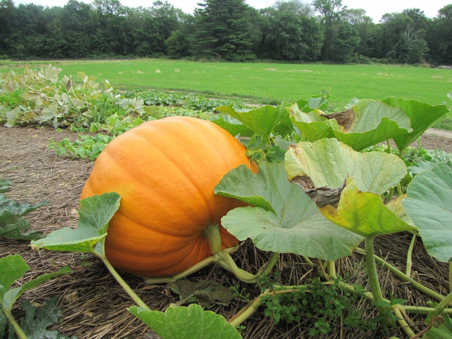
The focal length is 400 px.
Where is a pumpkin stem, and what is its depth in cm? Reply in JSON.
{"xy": [213, 238], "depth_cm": 146.6}
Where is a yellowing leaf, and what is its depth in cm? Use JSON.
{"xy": [363, 213], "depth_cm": 98.6}
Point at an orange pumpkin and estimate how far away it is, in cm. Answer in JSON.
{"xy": [165, 192], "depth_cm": 135.0}
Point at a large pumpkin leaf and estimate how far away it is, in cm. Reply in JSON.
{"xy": [281, 215], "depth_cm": 128.4}
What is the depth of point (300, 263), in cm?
149.1
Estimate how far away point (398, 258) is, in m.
1.62
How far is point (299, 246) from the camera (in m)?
1.07
